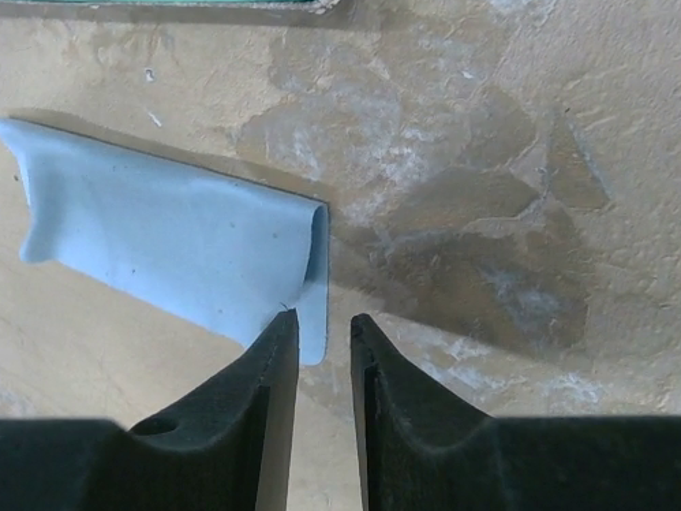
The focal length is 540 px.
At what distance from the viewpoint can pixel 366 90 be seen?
130mm

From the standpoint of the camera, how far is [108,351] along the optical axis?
24.4cm

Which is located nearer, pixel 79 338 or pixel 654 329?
pixel 654 329

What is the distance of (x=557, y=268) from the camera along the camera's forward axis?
12.7 centimetres

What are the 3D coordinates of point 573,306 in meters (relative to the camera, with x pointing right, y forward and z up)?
(0.056, 0.129, -0.012)

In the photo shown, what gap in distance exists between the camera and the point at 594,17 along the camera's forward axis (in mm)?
102

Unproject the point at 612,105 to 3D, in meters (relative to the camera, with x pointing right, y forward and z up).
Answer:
(0.054, 0.107, 0.030)

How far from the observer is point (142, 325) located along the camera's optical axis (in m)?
0.221

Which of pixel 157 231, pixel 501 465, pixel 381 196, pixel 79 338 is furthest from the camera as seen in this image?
pixel 79 338

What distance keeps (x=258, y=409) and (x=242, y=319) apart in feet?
0.342

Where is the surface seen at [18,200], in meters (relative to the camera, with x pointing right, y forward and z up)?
(-0.135, 0.222, 0.023)

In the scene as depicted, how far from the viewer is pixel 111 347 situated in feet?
0.791

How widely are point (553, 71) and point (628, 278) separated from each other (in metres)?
0.049

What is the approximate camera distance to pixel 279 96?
0.142 meters

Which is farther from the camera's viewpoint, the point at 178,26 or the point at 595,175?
the point at 178,26

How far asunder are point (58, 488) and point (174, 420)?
47 millimetres

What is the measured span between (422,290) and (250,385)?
2.75 inches

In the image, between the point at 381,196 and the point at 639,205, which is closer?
the point at 639,205

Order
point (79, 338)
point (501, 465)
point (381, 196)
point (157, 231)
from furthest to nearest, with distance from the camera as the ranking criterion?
point (79, 338), point (157, 231), point (381, 196), point (501, 465)

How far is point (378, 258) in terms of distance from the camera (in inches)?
5.90

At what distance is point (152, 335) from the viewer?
0.723ft

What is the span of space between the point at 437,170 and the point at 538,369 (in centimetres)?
6.0

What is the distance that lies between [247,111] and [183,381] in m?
0.128
